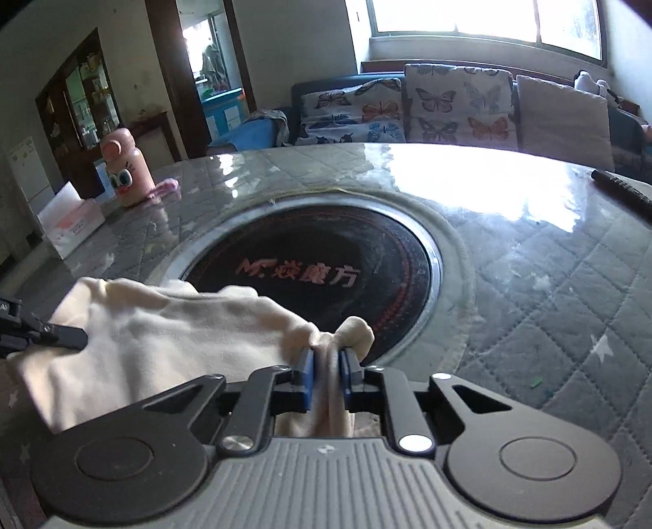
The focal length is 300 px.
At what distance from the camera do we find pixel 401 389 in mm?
78

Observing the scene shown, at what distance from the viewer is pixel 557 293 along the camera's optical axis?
0.185 m

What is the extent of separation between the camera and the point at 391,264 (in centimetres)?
24.5

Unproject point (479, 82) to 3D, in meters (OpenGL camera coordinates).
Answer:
(0.795, 1.043, -1.168)

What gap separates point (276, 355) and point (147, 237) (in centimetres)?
31.8

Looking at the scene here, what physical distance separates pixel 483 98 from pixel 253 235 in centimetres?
155.4

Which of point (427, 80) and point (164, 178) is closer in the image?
point (164, 178)

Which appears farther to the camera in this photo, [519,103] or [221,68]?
[221,68]

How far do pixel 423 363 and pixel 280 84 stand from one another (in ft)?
7.053

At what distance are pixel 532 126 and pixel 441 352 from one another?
1681mm

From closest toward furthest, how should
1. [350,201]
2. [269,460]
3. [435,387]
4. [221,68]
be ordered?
[269,460], [435,387], [350,201], [221,68]

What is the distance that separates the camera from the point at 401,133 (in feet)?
4.672

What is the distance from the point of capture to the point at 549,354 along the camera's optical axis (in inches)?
5.96

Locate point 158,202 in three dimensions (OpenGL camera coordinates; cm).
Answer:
(-29.6, 14.3, -46.2)

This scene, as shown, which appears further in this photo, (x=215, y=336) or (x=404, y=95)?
(x=404, y=95)

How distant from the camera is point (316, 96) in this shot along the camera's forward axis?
1.553m

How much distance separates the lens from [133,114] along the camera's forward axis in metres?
2.201

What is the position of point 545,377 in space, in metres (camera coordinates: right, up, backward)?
(0.133, -0.058, -0.141)

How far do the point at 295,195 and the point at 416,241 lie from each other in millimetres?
174

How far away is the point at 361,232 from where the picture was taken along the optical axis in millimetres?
287

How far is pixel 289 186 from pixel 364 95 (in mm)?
1408

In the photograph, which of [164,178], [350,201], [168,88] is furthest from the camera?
[168,88]

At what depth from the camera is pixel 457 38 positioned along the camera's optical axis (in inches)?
61.36
